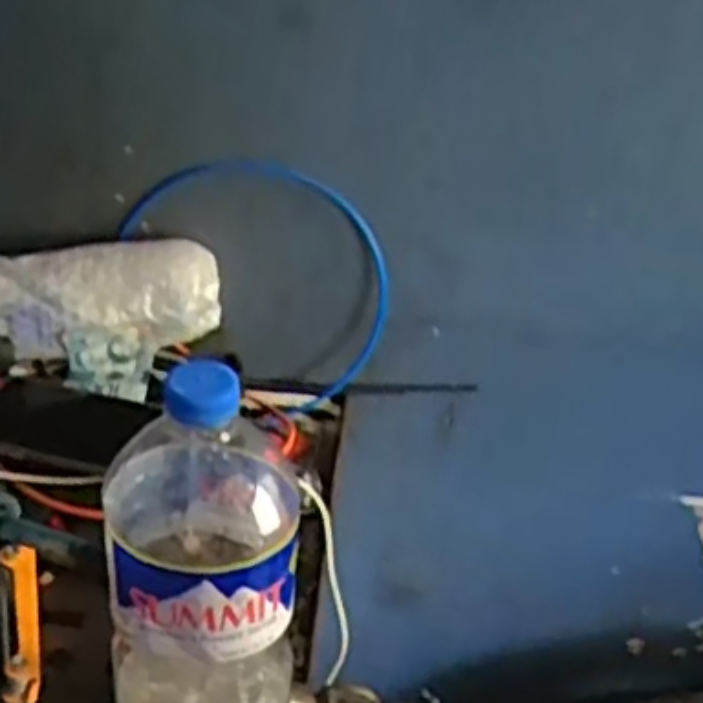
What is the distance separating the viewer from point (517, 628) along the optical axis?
111.0 cm

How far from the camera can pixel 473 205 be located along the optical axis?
1.00 meters

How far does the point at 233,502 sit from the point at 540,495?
0.54 metres

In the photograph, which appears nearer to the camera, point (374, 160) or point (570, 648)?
point (374, 160)

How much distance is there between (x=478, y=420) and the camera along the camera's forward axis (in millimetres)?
989

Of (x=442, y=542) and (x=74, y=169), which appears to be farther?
(x=442, y=542)

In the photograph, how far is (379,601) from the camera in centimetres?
109.1

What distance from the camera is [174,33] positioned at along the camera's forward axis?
965mm

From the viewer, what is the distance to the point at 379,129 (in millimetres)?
906

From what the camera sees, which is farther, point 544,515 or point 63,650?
point 544,515

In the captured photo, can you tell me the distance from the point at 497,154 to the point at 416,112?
3.44 inches

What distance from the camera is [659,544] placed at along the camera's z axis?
40.82 inches

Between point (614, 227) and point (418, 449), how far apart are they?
0.842 ft

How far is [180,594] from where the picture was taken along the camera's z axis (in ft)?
1.53

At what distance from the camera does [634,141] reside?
83.9cm

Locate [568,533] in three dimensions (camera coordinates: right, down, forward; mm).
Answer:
(204, 172, 1046)

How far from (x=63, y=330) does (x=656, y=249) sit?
1.508 feet

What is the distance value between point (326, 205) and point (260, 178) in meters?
0.06

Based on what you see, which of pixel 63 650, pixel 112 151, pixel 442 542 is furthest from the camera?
pixel 442 542

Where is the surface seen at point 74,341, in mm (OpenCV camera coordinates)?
(-212, -8, 842)

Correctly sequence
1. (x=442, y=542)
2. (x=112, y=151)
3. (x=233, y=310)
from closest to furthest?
(x=112, y=151) → (x=233, y=310) → (x=442, y=542)

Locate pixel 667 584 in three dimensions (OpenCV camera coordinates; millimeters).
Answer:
(301, 223, 1062)

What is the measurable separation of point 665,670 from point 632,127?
58.7 cm
